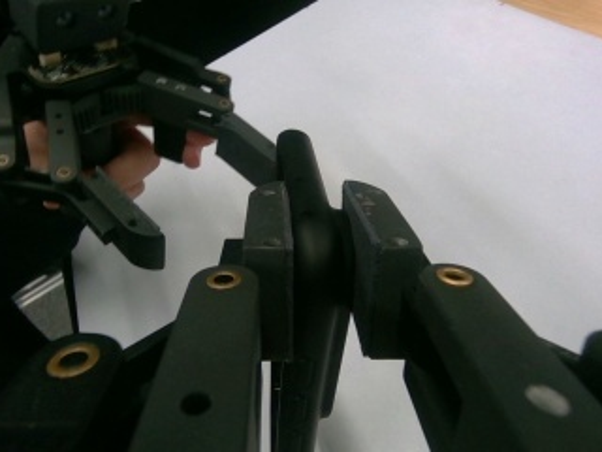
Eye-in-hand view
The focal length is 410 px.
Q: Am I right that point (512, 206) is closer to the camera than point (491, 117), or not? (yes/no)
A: yes
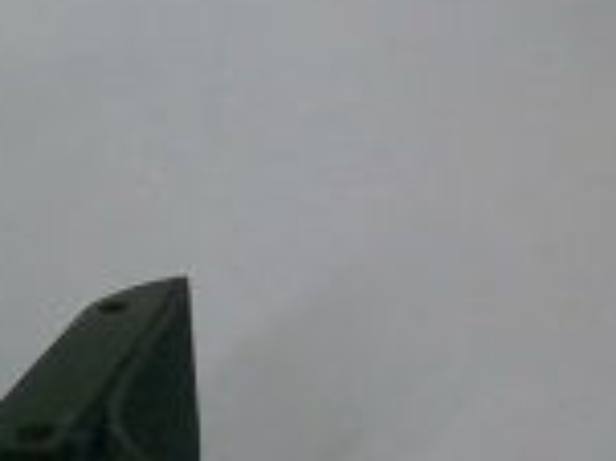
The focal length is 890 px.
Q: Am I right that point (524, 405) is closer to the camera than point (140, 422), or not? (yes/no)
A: no
